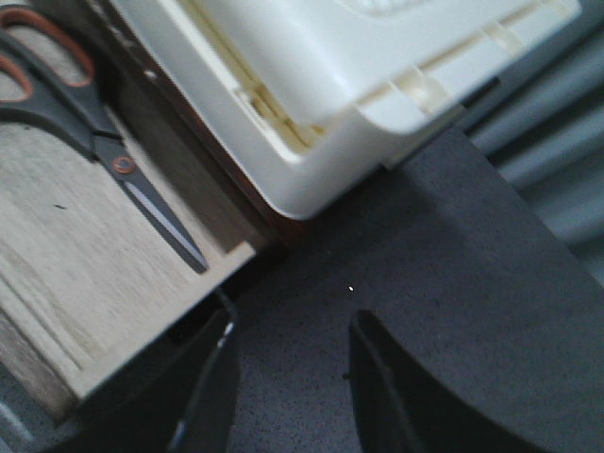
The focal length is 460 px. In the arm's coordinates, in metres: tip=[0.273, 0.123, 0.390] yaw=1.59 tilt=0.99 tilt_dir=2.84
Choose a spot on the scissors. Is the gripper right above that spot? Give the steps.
Scissors: at (63, 108)
Going straight down, the gripper lands: below the picture
Gap right in the picture ≈ -0.089 m
Gap up in the picture ≈ 0.157 m
Picture right, in the arm's axes = (cos(yaw), sin(yaw)) = (cos(1.59), sin(1.59)) = (-0.019, 1.000)
Picture up, in the arm's axes = (-sin(yaw), cos(yaw)) = (-1.000, -0.019)
Move = gap right × picture right + gap up × picture up = -0.089 × (-0.019, 1.000) + 0.157 × (-1.000, -0.019) = (-0.155, -0.092) m
Target = tip + move = (0.273, 0.123) + (-0.155, -0.092) = (0.118, 0.031) m
Distance to move = √((-0.155)² + (-0.092)²) = 0.180 m
Lined up (within 0.02 m)? 0.180 ≥ 0.02, so no
